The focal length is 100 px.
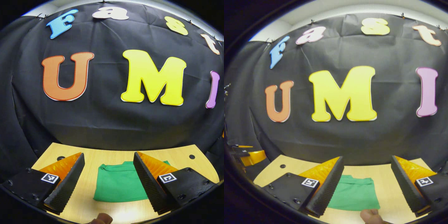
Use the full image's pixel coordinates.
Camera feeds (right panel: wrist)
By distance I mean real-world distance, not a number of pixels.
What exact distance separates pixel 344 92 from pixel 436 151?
756 mm

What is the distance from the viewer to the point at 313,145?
0.574 meters

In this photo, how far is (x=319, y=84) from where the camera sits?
53.4 centimetres

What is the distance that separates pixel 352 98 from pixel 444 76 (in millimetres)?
601

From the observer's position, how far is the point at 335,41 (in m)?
0.498

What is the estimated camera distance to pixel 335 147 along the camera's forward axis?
0.542 metres

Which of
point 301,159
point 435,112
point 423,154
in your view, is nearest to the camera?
point 435,112

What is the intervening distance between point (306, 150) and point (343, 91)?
1.524 ft

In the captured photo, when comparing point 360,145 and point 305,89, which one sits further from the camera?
point 305,89

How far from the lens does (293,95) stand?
0.586 m

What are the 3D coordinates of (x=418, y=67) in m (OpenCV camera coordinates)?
(0.418, -0.293, 0.356)

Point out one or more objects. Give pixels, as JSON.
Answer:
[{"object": "shirt", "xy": [354, 196]}]

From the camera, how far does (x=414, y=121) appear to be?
0.401 meters

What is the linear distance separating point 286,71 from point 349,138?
0.651 m

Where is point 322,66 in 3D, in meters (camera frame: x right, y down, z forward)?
(-0.094, -0.297, 0.526)

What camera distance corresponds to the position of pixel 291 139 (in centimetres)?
59.8

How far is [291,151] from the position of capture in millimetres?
616
